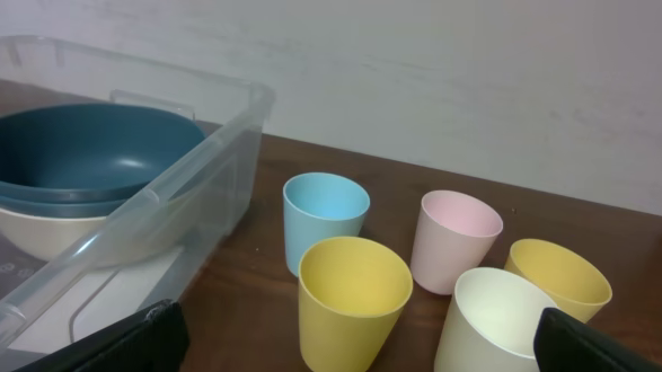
**Question:** Do you know how far the fingertips are from the yellow cup at (354, 276)?
A) 0.273 m
B) 0.187 m
**Answer:** B

**Question:** Is the target, the container at (190, 209), left or right of where the fingers are?
A) right
B) left
**Answer:** B

**Question:** Must the end effector translate rightward to align with the light blue cup at (327, 203)?
A) Yes
B) No
**Answer:** B

**Question:** Let me know the depth of the light blue cup at (327, 203).
A) 0.563 m
B) 0.355 m
**Answer:** B

**Question:** Along the direction of approach, how far does the blue bowl at (84, 152) lie ahead of the tips?
A) 0.264 m
B) 0.180 m
**Answer:** A

